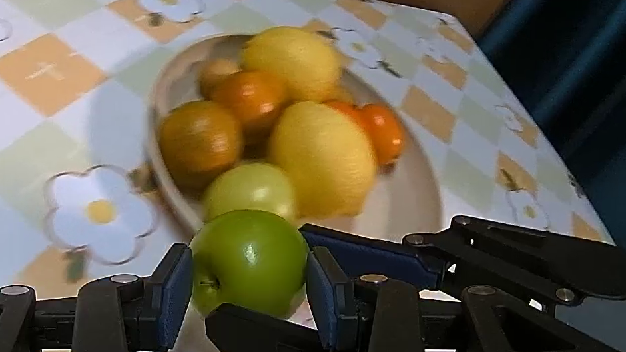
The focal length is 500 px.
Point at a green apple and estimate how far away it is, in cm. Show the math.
Location: (249, 187)
Opposite edges: (206, 190), (294, 192)
Size in the image = √((294 - 206)² + (192 - 190)²) = 88 px
True size ≈ 4.1 cm
Depth = focal length · true size / size in the image = 500 · 4.1 / 88 = 23.3 cm
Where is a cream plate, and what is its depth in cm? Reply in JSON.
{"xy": [404, 195], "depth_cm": 32.1}
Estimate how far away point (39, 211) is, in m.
0.22
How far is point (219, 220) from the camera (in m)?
0.16
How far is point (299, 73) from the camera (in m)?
0.30
